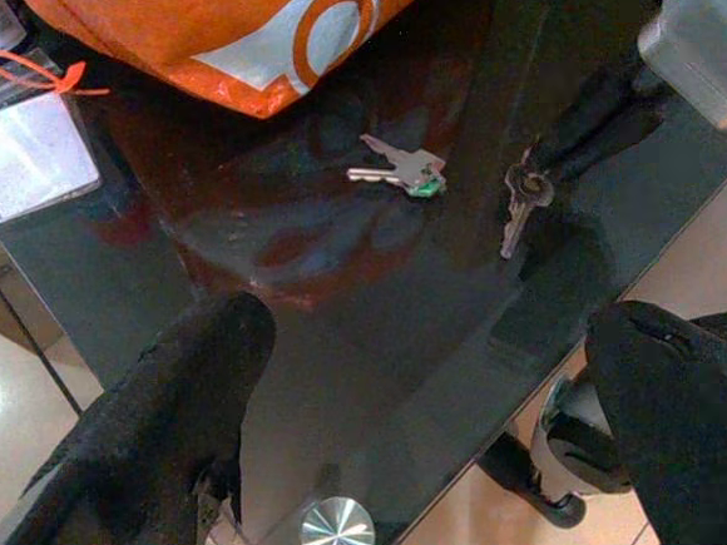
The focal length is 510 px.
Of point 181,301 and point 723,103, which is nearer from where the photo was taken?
point 723,103

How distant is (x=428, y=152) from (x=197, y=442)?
223 millimetres

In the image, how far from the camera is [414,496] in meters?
0.199

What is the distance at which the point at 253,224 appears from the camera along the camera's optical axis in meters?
0.258

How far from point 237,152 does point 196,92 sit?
3.7 centimetres

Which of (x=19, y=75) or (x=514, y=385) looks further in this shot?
(x=19, y=75)

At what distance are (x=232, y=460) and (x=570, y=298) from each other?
0.634 ft

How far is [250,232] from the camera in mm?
256

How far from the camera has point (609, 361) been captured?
0.300 ft

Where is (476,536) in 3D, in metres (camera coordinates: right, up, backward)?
(0.164, -0.386, -0.722)

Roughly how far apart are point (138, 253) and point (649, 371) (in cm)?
23.3

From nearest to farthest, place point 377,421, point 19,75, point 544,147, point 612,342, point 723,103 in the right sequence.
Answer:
point 612,342, point 723,103, point 377,421, point 544,147, point 19,75

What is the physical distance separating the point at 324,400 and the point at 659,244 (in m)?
0.184

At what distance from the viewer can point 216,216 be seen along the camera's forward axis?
0.261m

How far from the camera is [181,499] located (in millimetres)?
68

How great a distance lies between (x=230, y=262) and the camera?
24.8 cm

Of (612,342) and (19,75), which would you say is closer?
(612,342)

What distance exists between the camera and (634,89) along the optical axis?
190 millimetres

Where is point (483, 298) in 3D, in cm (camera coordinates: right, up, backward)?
(5.6, -1.3, -23.6)

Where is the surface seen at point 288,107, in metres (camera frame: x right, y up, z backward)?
(-0.043, 0.094, -0.292)

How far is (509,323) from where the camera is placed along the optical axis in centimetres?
23.0

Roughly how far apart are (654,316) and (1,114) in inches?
13.06

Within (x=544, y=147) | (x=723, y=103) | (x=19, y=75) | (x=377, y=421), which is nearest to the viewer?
(x=723, y=103)
